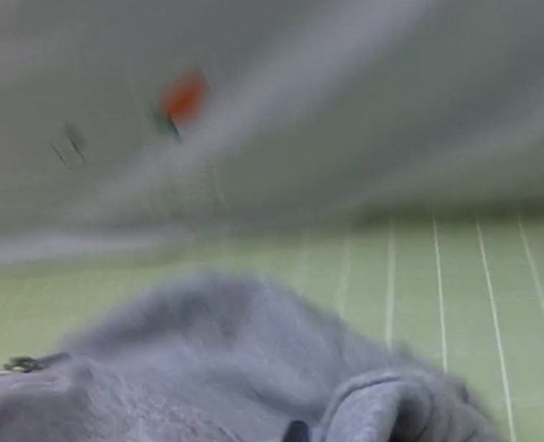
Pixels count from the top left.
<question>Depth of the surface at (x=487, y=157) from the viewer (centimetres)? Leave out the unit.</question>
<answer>41.3</answer>
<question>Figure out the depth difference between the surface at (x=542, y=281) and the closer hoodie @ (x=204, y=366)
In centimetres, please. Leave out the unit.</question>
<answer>12.2</answer>
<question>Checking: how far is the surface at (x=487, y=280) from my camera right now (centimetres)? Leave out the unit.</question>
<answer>38.7</answer>
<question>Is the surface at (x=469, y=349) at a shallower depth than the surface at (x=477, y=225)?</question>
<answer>Yes</answer>
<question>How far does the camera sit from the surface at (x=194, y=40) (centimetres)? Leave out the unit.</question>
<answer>40.2</answer>
